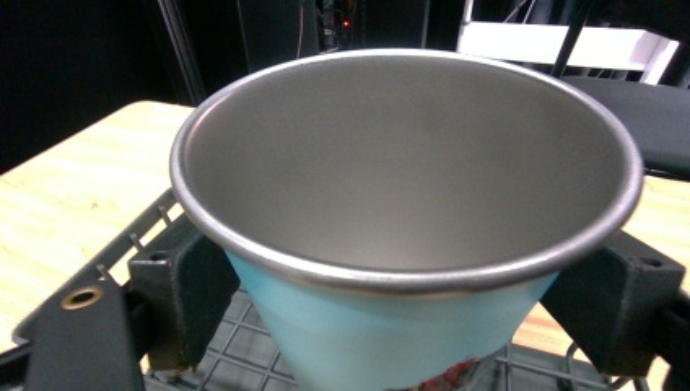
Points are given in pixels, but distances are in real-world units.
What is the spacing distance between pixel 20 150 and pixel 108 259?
105.1cm

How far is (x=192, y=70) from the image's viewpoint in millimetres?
1329

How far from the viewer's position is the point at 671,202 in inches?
12.43

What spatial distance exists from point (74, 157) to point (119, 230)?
0.17 meters

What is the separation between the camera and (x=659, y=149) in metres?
0.66

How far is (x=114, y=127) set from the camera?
0.46 m

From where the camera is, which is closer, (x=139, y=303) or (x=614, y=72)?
(x=139, y=303)

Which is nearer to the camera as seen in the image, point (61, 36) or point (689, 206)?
point (689, 206)

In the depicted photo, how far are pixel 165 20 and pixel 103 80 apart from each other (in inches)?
11.14

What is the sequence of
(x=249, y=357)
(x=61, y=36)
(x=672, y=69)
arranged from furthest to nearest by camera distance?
(x=672, y=69) > (x=61, y=36) > (x=249, y=357)

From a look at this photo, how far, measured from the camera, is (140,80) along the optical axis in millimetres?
1211

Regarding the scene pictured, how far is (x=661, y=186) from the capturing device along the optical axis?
0.33m

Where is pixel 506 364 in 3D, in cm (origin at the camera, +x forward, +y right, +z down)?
(17.2, 8.0, 8.3)

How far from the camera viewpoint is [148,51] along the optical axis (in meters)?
1.21

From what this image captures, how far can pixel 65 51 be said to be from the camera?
0.95m

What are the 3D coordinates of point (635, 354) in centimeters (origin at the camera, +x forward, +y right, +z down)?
(6.9, 5.7, 3.1)

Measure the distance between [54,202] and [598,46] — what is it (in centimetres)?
183.0

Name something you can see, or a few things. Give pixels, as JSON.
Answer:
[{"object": "metal cup", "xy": [406, 237]}]
